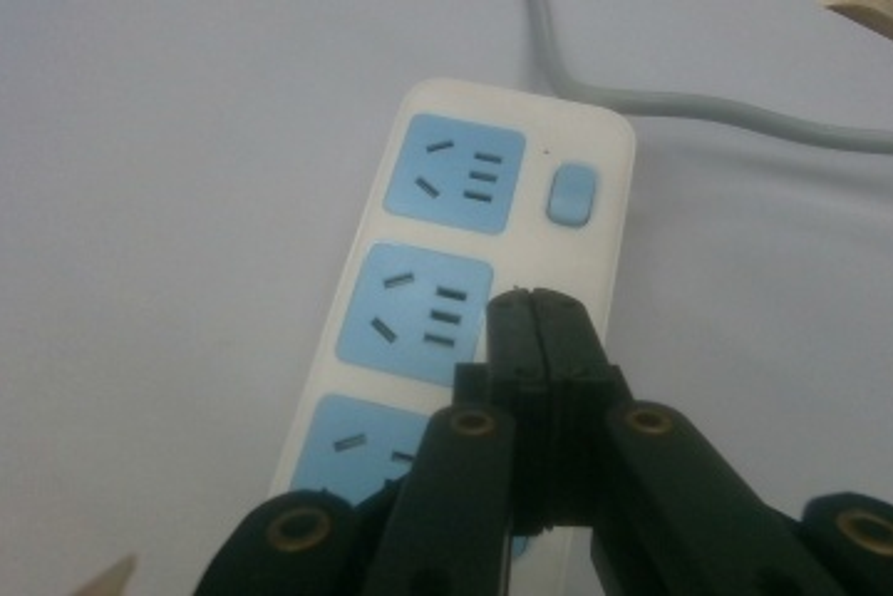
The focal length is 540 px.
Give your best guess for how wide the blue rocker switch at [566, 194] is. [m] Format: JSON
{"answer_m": 0.012}

